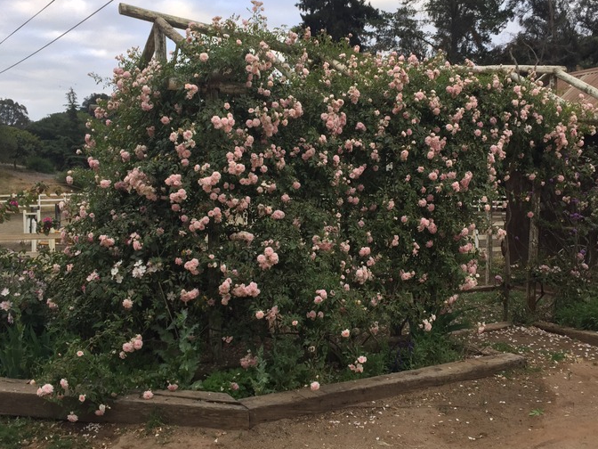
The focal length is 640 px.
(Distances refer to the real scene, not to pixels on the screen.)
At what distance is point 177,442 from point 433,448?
5.52 feet

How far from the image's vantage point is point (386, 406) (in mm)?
4785

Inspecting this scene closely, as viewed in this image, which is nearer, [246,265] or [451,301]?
[246,265]

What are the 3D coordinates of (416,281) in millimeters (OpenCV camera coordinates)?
(1063, 517, 5678)

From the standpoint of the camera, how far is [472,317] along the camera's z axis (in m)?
7.51

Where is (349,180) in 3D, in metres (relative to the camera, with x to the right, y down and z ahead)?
(0.43, -0.37, 5.38)

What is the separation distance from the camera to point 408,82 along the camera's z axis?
562 centimetres

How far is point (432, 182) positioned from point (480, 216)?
735 mm

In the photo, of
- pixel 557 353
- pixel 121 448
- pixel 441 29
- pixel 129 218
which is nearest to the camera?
pixel 121 448

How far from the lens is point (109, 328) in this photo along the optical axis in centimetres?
475

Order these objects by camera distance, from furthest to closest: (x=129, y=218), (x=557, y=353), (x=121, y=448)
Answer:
1. (x=557, y=353)
2. (x=129, y=218)
3. (x=121, y=448)

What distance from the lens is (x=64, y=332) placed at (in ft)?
16.4

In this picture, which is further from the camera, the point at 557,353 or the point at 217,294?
the point at 557,353

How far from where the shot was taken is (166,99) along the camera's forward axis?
5153 mm

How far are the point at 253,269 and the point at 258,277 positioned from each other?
14 centimetres

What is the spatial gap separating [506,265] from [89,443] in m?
4.82

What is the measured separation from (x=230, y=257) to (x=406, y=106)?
2034mm

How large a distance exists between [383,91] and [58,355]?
3.36 m

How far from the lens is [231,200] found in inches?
185

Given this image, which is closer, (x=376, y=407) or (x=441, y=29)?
(x=376, y=407)

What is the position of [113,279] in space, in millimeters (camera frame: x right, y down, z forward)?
(-1372, 405, 4794)

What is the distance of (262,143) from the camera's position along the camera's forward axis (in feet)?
16.6

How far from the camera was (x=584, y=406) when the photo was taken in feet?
16.0
